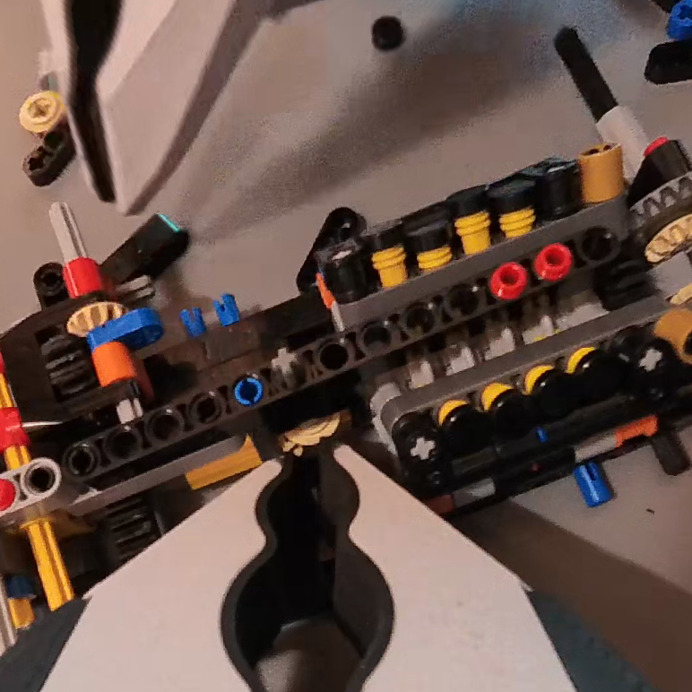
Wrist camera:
How far is point 562,249 from me, looking through this camera? 132 mm
Looking at this photo, what's the depth of point 8,481? 123 mm
Point 668,597 is less than 65 mm from camera, true? nope
Say the depth of point 422,269. 140 mm
